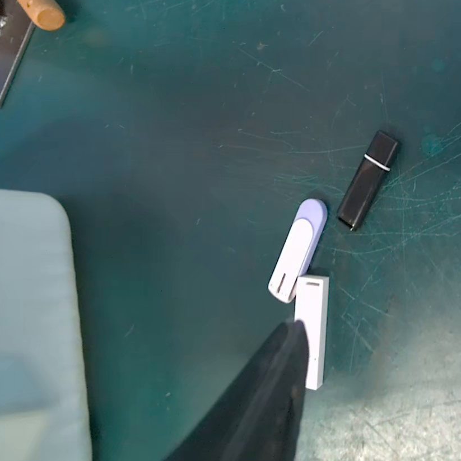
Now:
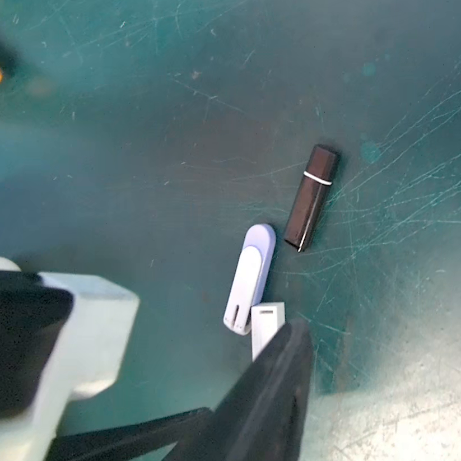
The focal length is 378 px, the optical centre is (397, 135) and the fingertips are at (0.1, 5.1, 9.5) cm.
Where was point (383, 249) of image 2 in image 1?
[435, 240]
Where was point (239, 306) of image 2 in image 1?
[286, 274]
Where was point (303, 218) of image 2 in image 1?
[358, 199]
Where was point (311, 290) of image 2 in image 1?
[358, 269]
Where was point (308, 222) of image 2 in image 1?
[363, 203]
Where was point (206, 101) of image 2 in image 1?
[269, 73]
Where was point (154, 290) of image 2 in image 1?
[199, 248]
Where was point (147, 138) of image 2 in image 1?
[205, 101]
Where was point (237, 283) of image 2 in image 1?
[285, 252]
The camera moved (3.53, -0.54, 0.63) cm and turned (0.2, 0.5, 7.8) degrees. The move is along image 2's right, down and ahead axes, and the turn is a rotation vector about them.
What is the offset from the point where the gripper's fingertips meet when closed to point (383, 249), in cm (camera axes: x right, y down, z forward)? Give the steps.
Same point in image 1: (435, 240)
Lens distortion: small
Without the rotation = (435, 240) rotated by (-0.2, -0.5, -7.8) degrees = (446, 235)
Shift in x = 446 - 383 = 63 px
Pixels from centre = 446 - 397 = 49 px
Depth = (focal length × move right - pixels from centre × move ahead) / shift = (378 × 3.53 - 49 × 0.63) / 63 = (1334.34 - 30.87) / 63 = 1303.47 / 63 = 20.7 cm
Right of the camera ≈ -0.8 cm
Down from the camera ≈ 5.8 cm
Offset = (right, down, depth) - fingertips = (-0.8, 5.8, 20.7) - (0.1, 5.1, 9.5) = (-0.9, 0.7, 11.2) cm
Would the fingertips close on that exact spot? no
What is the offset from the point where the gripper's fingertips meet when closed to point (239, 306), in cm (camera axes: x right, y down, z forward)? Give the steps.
Same point in image 1: (286, 274)
Lens distortion: small
Without the rotation = (286, 274) rotated by (-0.2, -0.5, -7.8) degrees = (302, 290)
Shift in x = 302 - 239 = 63 px
Pixels from centre = 302 - 397 = -95 px
Depth = (focal length × move right - pixels from centre × move ahead) / shift = (378 × 3.53 - (-95) × 0.63) / 63 = (1334.34 - (-59.85)) / 63 = 1394.19 / 63 = 22.1 cm
Right of the camera ≈ -9.3 cm
Down from the camera ≈ 9.3 cm
Offset = (right, down, depth) - fingertips = (-9.3, 9.3, 22.1) - (0.1, 5.1, 9.5) = (-9.4, 4.2, 12.6) cm
Would the fingertips close on that exact spot? no
